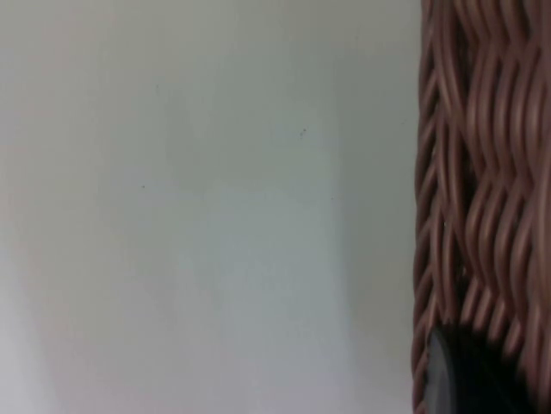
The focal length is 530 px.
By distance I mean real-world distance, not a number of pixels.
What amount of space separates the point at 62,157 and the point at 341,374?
157 mm

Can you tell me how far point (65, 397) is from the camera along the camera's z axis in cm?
21.5

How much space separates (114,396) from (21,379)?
0.120ft

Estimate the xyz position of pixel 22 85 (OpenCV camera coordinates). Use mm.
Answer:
(-92, -47, 193)

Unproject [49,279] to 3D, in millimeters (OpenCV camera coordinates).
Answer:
(-89, 25, 207)

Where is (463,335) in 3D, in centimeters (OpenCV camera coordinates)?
(4.6, 3.0, 13.3)

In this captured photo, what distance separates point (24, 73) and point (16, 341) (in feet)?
0.333

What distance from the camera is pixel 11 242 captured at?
0.201 metres

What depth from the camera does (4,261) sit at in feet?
0.661

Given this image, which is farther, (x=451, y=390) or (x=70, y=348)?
(x=70, y=348)

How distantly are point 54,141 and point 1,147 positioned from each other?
0.019m

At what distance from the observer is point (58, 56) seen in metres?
0.191

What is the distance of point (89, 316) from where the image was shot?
8.40 inches

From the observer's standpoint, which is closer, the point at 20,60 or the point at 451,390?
the point at 451,390

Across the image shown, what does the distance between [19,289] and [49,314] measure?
15 millimetres

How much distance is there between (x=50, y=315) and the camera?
20.9cm

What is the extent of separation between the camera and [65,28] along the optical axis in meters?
0.190

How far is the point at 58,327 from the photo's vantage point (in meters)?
0.211

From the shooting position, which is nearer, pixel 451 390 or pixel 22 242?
pixel 451 390

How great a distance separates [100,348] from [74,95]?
0.100 metres

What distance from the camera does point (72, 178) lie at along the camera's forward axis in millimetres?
201
